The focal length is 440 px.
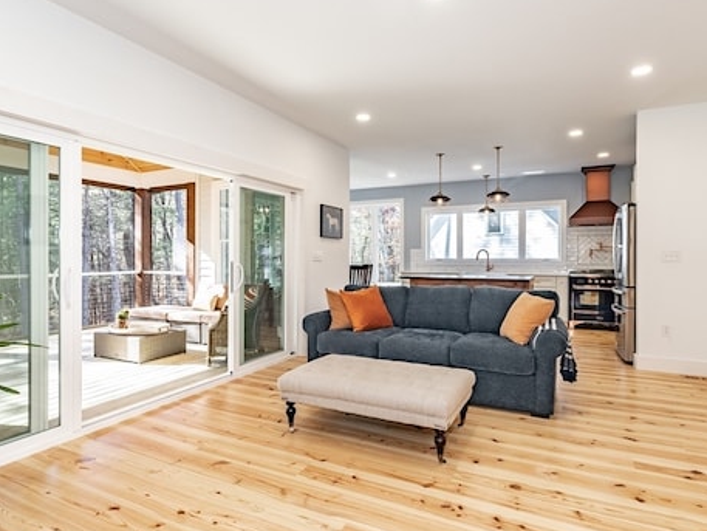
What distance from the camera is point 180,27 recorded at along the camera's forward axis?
9.72 feet

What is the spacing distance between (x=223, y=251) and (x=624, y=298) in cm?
509

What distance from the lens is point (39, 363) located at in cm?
280

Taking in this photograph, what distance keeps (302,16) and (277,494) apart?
9.11 ft

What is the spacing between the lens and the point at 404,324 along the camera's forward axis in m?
4.50

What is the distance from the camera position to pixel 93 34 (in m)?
2.94

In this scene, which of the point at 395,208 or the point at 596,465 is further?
the point at 395,208

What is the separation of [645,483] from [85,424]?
342 centimetres

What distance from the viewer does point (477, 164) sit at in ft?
23.7

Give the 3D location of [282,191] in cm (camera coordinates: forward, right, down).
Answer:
(501, -79, -84)

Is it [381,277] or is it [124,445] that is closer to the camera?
[124,445]

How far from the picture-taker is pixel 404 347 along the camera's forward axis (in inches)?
148

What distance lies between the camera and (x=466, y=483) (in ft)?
7.62

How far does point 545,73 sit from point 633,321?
9.25 feet

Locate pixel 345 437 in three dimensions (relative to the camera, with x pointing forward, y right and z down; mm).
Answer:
(2942, -46, 1131)

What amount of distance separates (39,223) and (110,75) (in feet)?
3.63

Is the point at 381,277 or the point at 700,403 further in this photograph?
the point at 381,277

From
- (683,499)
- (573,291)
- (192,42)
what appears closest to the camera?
(683,499)

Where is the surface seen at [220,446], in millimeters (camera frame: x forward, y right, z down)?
(2818, -827, 1131)

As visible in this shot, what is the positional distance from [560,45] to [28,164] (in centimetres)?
358

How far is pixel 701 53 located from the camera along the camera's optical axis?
3179mm

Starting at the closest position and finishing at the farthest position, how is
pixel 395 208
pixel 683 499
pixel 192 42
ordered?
pixel 683 499
pixel 192 42
pixel 395 208

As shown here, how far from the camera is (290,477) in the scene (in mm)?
2418
